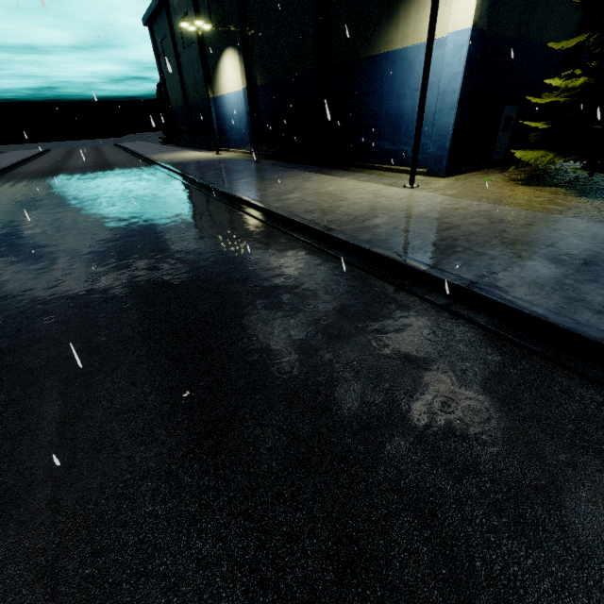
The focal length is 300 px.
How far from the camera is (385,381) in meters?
3.56

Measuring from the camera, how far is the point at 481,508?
2.38m

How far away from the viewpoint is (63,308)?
5422 mm

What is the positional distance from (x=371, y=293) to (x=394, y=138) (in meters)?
14.1

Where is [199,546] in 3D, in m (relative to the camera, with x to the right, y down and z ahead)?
(-0.76, 1.82, 2.25)

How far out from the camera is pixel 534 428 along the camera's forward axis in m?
2.94

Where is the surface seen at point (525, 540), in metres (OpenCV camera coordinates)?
(1.62, 1.73, 2.19)

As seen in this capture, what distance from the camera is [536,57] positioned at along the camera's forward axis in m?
14.7

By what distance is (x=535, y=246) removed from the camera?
6.11m

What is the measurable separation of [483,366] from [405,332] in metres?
1.04

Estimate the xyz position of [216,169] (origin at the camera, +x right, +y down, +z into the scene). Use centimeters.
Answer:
(-539, -836, 1905)

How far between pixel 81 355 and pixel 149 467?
236 centimetres

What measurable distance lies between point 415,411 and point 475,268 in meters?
3.41

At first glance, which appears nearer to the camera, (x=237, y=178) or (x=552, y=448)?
(x=552, y=448)

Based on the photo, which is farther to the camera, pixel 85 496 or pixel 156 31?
pixel 156 31

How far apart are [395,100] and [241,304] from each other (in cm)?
1532

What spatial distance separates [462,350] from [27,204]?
59.7 feet

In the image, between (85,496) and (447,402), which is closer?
(85,496)

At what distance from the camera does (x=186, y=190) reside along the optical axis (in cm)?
1484

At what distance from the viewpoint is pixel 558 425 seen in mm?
2965

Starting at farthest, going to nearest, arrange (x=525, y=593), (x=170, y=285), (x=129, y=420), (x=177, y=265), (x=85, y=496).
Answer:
(x=177, y=265) → (x=170, y=285) → (x=129, y=420) → (x=85, y=496) → (x=525, y=593)

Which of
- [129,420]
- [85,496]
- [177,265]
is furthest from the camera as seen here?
[177,265]

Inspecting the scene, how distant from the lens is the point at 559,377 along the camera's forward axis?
348 centimetres
